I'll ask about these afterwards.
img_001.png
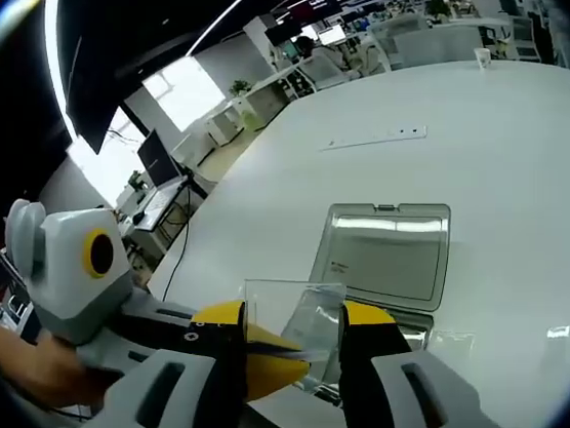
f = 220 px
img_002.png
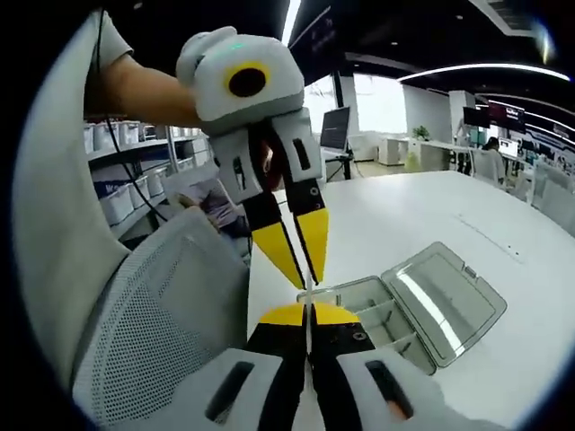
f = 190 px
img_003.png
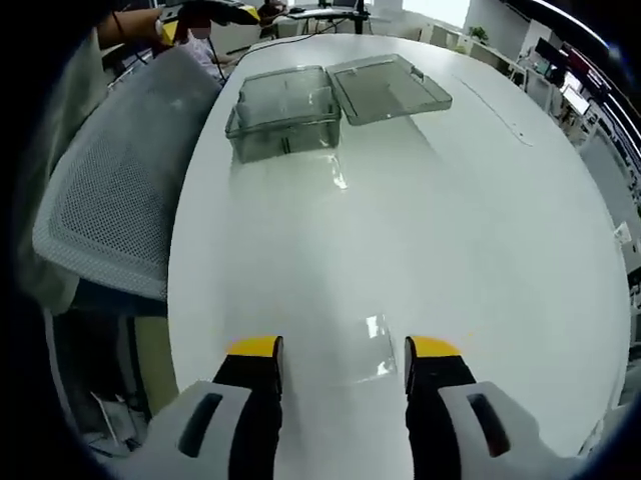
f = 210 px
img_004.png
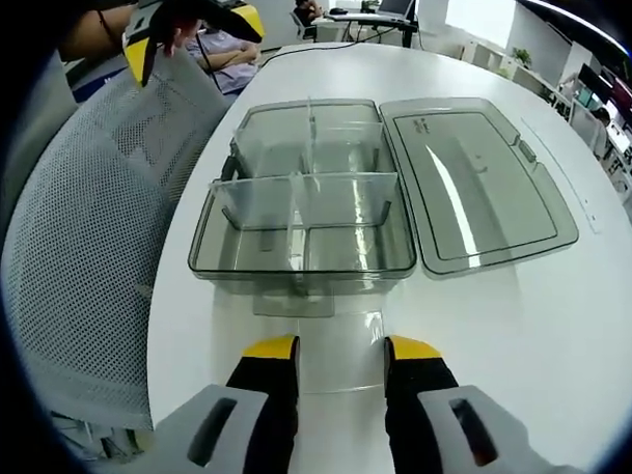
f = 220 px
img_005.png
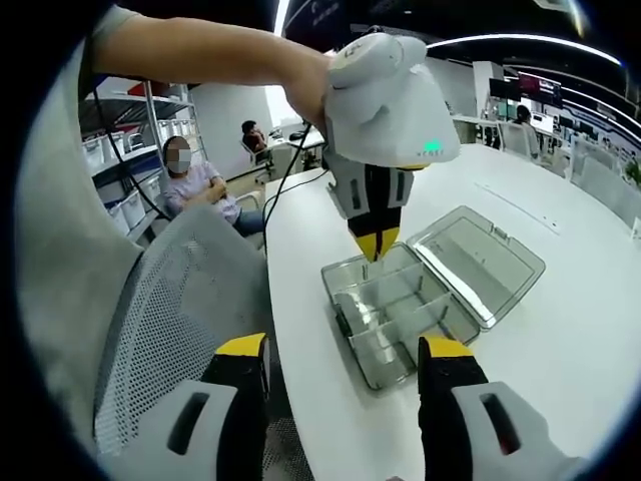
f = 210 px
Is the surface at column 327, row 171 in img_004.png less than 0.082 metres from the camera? No.
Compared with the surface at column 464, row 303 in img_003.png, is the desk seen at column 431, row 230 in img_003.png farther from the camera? Yes.
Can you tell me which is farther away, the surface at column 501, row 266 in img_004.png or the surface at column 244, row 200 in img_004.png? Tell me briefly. The surface at column 244, row 200 in img_004.png lies farther out.
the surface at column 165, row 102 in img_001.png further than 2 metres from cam Yes.
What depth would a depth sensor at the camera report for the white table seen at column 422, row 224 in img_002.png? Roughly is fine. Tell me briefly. Estimated at 0.4 metres.
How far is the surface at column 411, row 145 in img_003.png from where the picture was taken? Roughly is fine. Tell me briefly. Roughly 0.2 metres.
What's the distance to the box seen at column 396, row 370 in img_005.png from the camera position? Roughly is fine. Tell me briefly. 0.2 metres from the camera.
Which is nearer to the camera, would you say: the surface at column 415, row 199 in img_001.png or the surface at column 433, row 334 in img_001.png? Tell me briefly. That's the surface at column 433, row 334 in img_001.png.
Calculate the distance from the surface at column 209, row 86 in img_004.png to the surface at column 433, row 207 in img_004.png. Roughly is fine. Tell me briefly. They're about 0.4 metres apart.
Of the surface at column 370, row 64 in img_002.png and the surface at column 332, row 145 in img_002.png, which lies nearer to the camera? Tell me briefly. I'd say the surface at column 332, row 145 in img_002.png.
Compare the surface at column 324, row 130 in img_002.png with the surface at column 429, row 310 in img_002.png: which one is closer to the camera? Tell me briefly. The surface at column 429, row 310 in img_002.png, I think.
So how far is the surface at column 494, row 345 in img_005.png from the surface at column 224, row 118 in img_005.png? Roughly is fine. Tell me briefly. roughly 4.4 metres
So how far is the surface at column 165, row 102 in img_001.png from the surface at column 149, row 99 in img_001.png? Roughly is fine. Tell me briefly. I'd say 0.4 metres.
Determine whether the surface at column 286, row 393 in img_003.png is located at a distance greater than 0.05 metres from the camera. Yes.
